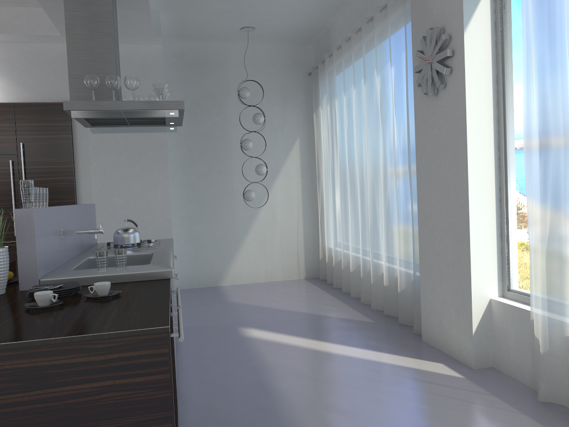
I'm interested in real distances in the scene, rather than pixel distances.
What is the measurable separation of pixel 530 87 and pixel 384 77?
2.05m

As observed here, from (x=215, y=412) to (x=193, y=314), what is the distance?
8.58ft

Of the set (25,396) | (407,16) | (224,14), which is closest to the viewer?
(25,396)

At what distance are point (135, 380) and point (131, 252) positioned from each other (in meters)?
2.22

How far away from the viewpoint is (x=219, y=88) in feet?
23.3

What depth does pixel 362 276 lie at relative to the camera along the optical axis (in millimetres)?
5626

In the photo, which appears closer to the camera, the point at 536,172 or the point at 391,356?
the point at 536,172

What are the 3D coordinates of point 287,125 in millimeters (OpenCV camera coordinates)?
(37, -1313, 7348)

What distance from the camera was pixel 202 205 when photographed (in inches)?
280

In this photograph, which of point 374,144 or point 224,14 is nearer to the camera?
point 374,144

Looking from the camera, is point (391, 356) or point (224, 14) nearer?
point (391, 356)

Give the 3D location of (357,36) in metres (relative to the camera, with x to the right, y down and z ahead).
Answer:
(0.81, -1.97, 5.49)

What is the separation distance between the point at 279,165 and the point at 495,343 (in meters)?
4.47

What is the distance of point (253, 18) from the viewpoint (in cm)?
614

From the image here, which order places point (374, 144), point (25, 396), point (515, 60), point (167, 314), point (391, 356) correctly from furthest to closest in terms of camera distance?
point (374, 144)
point (391, 356)
point (515, 60)
point (167, 314)
point (25, 396)

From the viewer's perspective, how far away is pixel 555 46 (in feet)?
9.00

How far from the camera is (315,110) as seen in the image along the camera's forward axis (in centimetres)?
711

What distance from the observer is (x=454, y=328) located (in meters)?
3.73

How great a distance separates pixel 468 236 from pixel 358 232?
2.40 metres

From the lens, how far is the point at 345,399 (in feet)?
10.2

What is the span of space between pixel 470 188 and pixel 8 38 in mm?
5223

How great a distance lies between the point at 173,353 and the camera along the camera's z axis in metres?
2.28

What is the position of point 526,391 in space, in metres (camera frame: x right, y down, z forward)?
(1.53, 1.12, 3.12)
